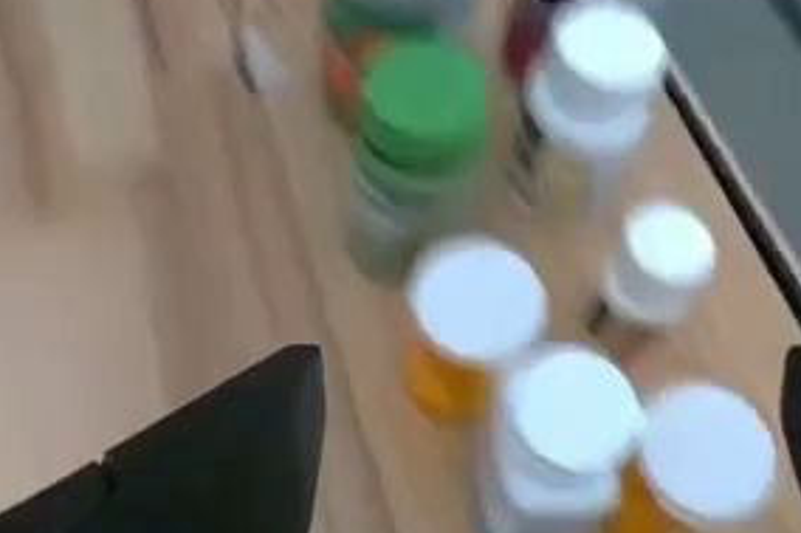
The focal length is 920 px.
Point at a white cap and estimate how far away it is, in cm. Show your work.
Position in the image: (706, 441)
Edge pixels: (706, 384), (706, 528)
Apparent span = 528 − 384 = 144 px
Actual span ≈ 4.6 cm
Depth = focal length × actual span ÷ apparent span = 920 × 4.6 ÷ 144 = 29.4 cm
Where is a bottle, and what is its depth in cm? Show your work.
Position in the image: (562, 430)
Edge pixels: (485, 431), (616, 475)
Apparent span = √((616 − 485)² + (475 − 431)²) = 138 px
Actual span ≈ 4.2 cm
Depth = focal length × actual span ÷ apparent span = 920 × 4.2 ÷ 138 = 28.0 cm
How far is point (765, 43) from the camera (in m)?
1.755
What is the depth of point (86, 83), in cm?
45.9
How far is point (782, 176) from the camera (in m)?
1.579
